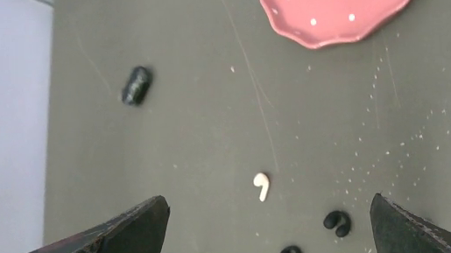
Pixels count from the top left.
Query: Suppose you drive the end effector forward by 40 mm. Would you still come up short of the black earbud near [334, 219]? Yes or no?
Result: Yes
Query: What is the lateral distance, with direction, from the gripper tips to the black earbud near [334, 219] (millimeters)? Reply in plain English.
Result: The side-to-side move that centers the gripper on the black earbud near [334, 219] is 61 mm right.
Query: What's the fingertip-to-target distance if the target is the white earbud near [261, 180] (millimeters)? Reply in plain English.
Result: Distance from the fingertips to the white earbud near [261, 180]: 247 mm.
